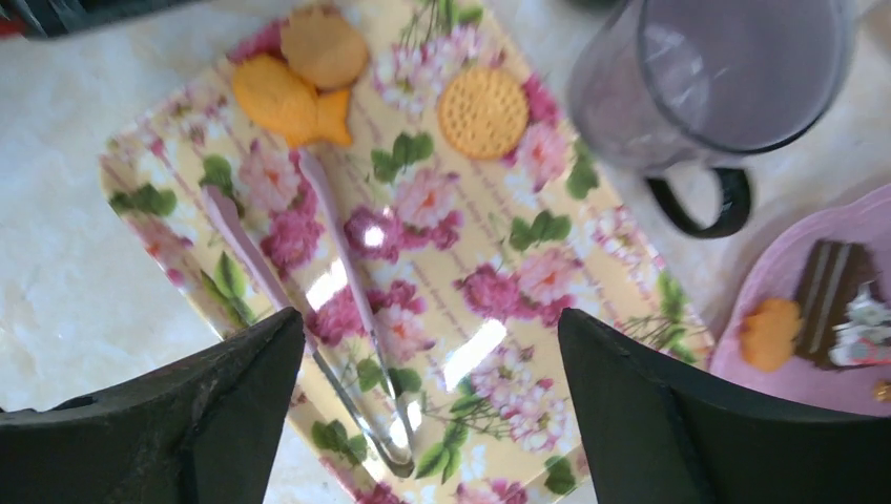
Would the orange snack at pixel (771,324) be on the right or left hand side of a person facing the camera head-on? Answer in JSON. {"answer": "left"}
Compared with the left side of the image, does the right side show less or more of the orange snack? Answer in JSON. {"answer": "more"}
